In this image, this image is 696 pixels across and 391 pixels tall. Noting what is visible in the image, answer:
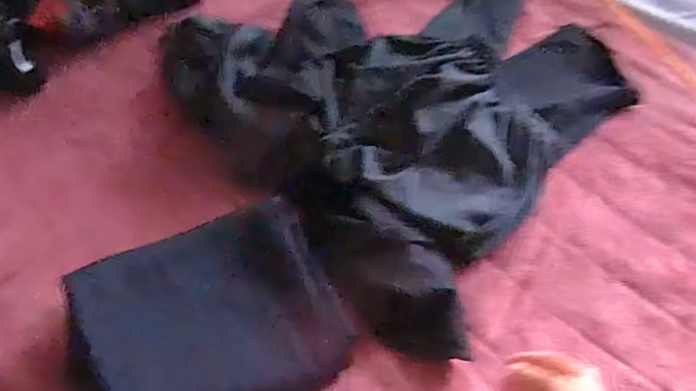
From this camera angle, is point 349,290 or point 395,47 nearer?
point 349,290

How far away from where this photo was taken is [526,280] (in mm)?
711

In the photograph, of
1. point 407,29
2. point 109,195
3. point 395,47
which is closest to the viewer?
point 109,195

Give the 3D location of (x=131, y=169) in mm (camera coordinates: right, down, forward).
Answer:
(-320, -38, 734)

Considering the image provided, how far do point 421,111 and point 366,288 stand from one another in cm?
26.0

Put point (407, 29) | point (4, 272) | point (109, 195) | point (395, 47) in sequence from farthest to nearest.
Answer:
point (407, 29)
point (395, 47)
point (109, 195)
point (4, 272)

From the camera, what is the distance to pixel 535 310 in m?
0.691

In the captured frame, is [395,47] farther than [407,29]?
No

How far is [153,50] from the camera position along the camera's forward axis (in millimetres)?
828

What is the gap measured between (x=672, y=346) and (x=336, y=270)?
0.433 metres

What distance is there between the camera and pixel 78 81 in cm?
80.1

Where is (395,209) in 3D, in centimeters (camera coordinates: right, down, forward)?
(6.2, 1.9, 66.7)

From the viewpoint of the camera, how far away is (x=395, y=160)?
693 mm

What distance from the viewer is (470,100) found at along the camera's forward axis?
74.7 cm

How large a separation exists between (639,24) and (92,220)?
997 millimetres

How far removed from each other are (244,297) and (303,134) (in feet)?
0.771

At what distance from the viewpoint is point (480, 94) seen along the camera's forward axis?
0.762 m

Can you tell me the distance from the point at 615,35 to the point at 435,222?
1.941ft

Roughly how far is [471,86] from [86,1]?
0.648 m

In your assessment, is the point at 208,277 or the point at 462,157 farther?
the point at 462,157

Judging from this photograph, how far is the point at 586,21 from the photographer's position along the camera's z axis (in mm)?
991

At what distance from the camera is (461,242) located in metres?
0.668

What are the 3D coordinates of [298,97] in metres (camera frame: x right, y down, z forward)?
(-0.072, -0.142, 0.731)
